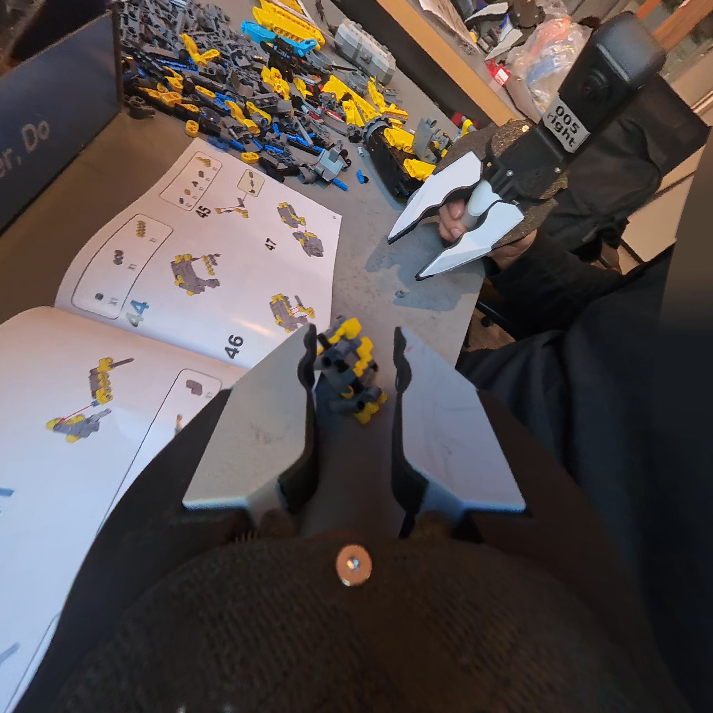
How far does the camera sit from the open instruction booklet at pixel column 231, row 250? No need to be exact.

7 in

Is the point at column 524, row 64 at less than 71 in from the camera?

yes

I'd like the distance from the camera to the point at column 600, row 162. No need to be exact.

37 in

